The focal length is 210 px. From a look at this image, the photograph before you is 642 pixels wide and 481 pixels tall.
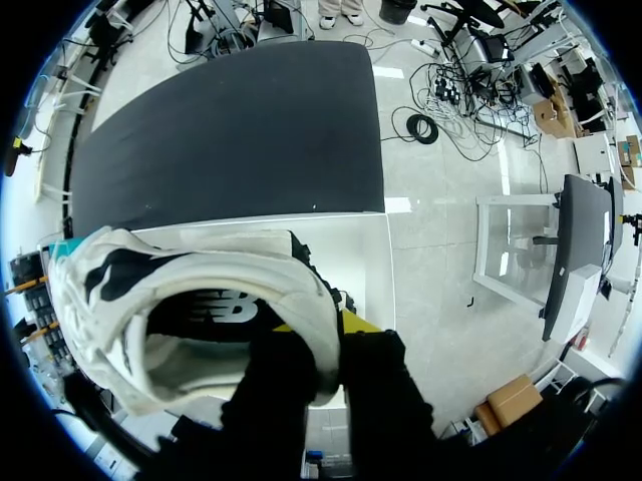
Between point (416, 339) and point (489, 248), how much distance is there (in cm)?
79.2

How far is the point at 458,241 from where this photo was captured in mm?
1141

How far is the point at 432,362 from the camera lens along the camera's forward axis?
125.3cm

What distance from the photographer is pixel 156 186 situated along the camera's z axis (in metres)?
0.356

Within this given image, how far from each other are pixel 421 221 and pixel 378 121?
0.920 m

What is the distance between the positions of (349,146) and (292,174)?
11.2cm

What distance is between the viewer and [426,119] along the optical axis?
103.7 centimetres

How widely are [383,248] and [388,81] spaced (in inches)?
50.99

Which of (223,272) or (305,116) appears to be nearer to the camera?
(223,272)

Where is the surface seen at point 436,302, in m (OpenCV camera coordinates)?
(0.722, 0.429, 1.190)

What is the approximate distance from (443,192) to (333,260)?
3.471 ft

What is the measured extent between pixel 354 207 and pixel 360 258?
87 millimetres

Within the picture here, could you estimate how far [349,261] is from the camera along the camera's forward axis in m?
0.365

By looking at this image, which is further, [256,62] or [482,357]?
[482,357]

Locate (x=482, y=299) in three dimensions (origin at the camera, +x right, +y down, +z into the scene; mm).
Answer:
(1153, 465, 1194)

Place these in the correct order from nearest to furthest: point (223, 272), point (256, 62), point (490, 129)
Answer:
point (223, 272)
point (256, 62)
point (490, 129)

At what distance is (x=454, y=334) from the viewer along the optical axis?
1227mm

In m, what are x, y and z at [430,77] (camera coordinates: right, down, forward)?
(0.706, -1.064, 0.986)

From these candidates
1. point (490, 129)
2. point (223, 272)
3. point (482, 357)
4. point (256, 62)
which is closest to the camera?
point (223, 272)

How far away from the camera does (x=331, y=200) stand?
357 millimetres

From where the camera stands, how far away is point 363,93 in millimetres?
332

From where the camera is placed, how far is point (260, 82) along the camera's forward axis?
0.330 m

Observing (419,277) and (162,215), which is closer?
(162,215)
